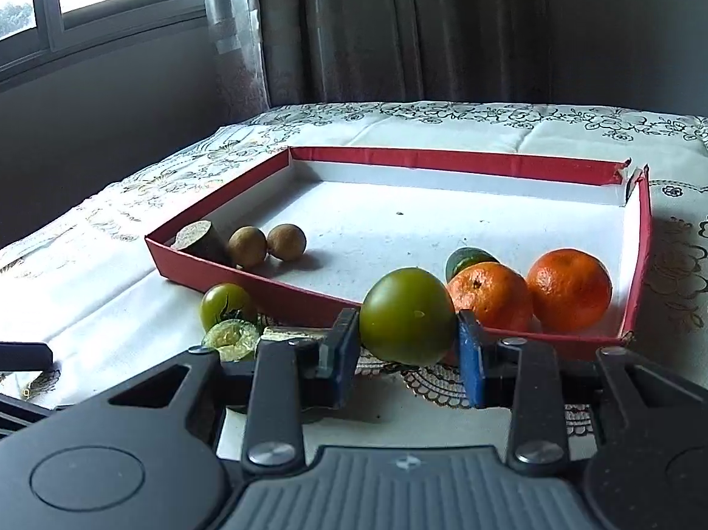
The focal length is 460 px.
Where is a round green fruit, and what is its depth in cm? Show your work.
Pixel: (409, 323)
Endpoints: (408, 268), (408, 364)
Span in the image = 364 - 268 = 96 px
True span ≈ 2.9 cm
Distance = focal length · true span / span in the image = 460 · 2.9 / 96 = 13.9 cm
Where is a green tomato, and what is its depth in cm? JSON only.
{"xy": [226, 301], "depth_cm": 22.6}
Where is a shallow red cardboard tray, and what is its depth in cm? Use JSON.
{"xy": [601, 186], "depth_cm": 32.1}
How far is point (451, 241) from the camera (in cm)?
31.0
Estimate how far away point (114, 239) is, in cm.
37.7
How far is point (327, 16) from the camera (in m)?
0.79
